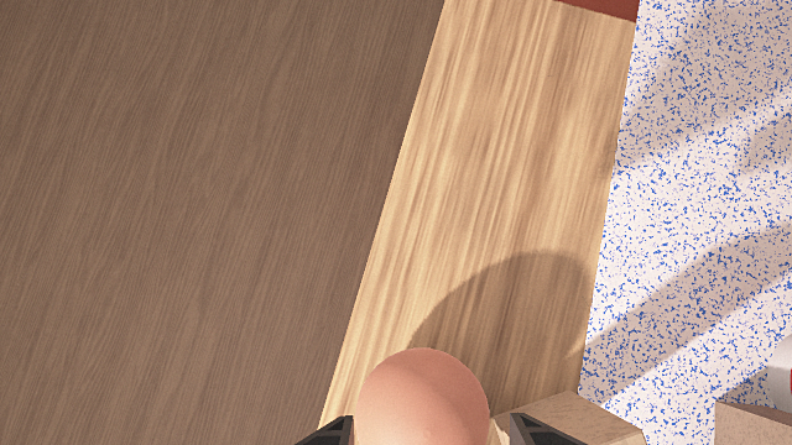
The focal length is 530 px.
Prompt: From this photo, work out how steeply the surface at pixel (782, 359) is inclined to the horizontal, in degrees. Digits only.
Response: 90

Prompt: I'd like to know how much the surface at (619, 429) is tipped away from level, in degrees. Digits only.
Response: 90

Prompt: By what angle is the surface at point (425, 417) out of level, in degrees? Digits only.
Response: 10

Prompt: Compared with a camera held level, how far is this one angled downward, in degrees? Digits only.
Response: 83

